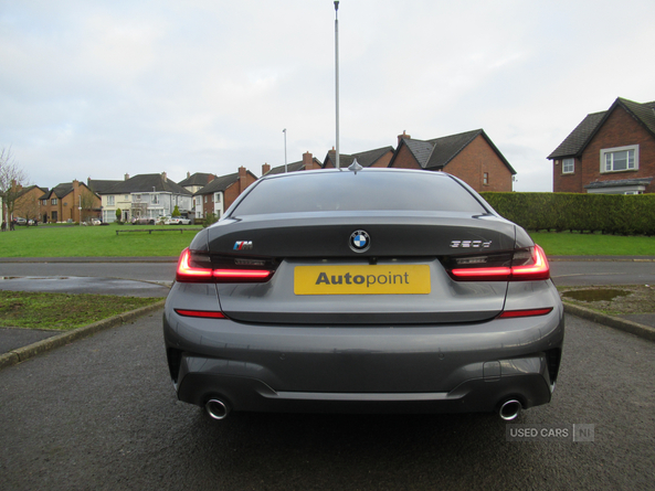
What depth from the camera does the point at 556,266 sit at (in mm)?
13258

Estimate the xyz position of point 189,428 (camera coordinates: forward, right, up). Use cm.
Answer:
(276, -81, -107)

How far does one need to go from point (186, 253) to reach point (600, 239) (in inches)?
941

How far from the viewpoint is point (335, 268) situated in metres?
2.15

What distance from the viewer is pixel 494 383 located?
2.05 m

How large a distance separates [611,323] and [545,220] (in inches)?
877

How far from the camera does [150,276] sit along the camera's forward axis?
1139 centimetres

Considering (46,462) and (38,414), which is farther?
(38,414)

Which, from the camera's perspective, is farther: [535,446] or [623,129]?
[623,129]

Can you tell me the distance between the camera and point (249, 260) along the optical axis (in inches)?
86.6

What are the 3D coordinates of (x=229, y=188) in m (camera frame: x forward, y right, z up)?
(76.37, -15.91, 9.30)

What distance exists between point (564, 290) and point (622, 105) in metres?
30.4

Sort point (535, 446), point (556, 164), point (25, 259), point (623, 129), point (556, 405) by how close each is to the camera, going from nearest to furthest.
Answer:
point (535, 446)
point (556, 405)
point (25, 259)
point (623, 129)
point (556, 164)

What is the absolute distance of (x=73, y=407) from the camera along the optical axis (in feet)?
10.2

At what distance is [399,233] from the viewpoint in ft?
7.01

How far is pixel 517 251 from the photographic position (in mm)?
2212

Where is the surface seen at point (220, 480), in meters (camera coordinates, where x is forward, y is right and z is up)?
(2.19, -0.50, -1.09)

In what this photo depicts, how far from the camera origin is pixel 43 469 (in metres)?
2.31

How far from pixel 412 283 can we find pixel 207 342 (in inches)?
38.1

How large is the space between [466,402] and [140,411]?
208cm

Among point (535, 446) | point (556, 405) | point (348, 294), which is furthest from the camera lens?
point (556, 405)

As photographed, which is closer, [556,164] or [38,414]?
[38,414]

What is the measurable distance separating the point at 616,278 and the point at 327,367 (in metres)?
9.94
